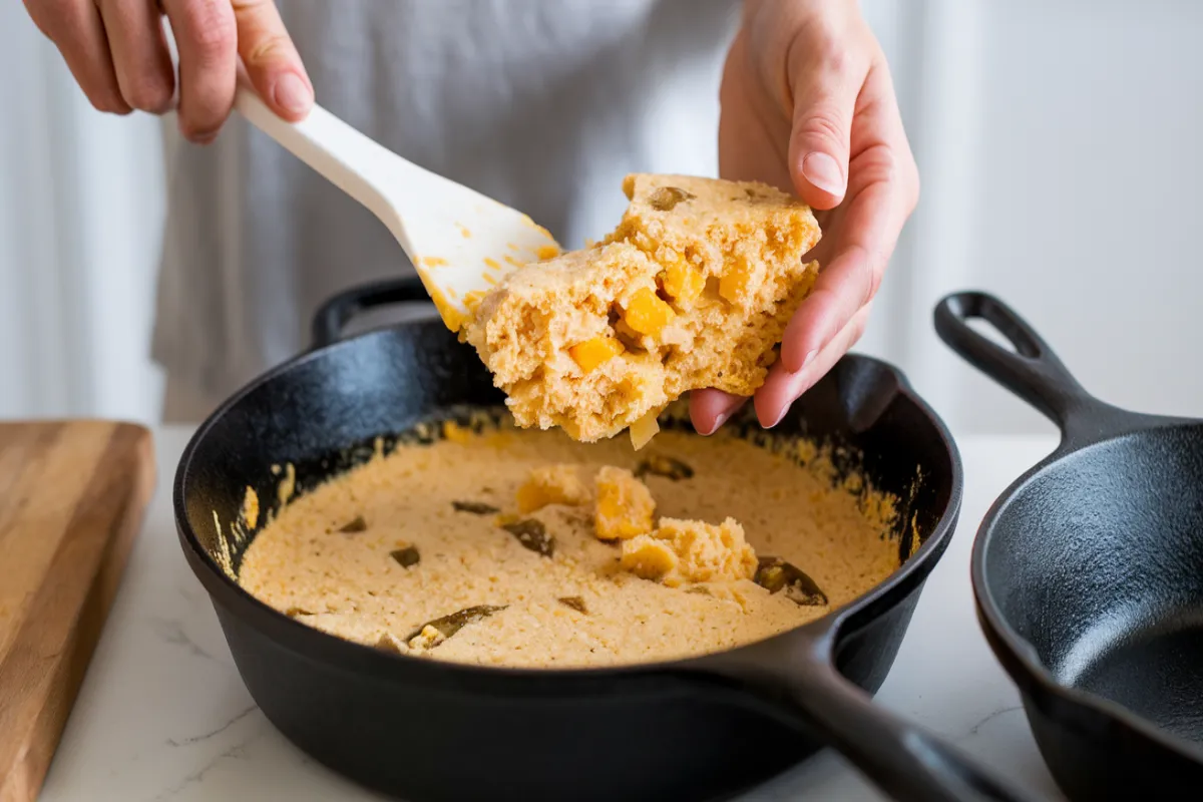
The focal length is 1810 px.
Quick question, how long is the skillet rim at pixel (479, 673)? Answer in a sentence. The actual length of the skillet rim at pixel (479, 673) is close to 0.218 m.
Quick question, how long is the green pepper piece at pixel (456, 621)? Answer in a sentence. The actual length of the green pepper piece at pixel (456, 621) is close to 0.035 m.
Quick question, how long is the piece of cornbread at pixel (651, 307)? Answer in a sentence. The actual length of the piece of cornbread at pixel (651, 307) is close to 0.120 m.
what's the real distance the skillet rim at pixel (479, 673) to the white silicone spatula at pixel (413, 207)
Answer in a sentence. Measured in 3D, the distance from the skillet rim at pixel (479, 673) to the white silicone spatula at pixel (413, 207) is 0.203 m.
